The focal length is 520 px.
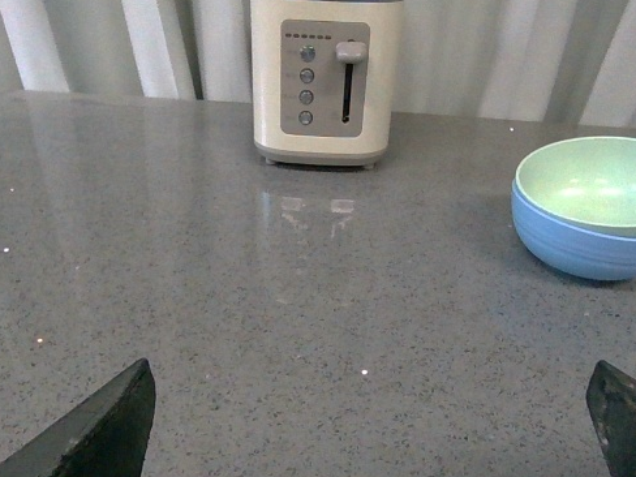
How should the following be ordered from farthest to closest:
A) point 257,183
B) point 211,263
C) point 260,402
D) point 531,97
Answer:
point 531,97 → point 257,183 → point 211,263 → point 260,402

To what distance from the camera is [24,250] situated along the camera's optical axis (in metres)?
0.41

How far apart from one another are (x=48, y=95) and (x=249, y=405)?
0.71 meters

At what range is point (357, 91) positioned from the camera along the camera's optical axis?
527 millimetres

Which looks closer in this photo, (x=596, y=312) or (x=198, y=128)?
(x=596, y=312)

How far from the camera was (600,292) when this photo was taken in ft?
1.28

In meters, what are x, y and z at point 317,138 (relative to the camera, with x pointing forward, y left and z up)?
(0.556, 0.001, 0.105)

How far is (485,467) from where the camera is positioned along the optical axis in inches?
9.98

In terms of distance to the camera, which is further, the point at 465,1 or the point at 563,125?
the point at 563,125

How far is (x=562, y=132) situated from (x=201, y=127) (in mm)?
512

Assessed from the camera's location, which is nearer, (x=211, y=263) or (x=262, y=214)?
(x=211, y=263)

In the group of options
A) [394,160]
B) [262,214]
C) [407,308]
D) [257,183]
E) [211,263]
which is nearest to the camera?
[407,308]

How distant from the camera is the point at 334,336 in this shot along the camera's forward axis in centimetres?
33.7

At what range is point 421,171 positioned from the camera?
59.6 centimetres

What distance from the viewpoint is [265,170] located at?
58.1 cm

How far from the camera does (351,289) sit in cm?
38.4

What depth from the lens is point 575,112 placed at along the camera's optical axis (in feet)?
2.61

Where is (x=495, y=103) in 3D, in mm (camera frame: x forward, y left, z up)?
(776, -262, 198)

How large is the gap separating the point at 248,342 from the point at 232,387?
4.0cm

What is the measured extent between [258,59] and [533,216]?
0.30 meters

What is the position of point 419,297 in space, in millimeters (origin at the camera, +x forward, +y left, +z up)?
(379, -74, -44)

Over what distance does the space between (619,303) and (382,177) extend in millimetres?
270

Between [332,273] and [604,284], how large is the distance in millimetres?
211
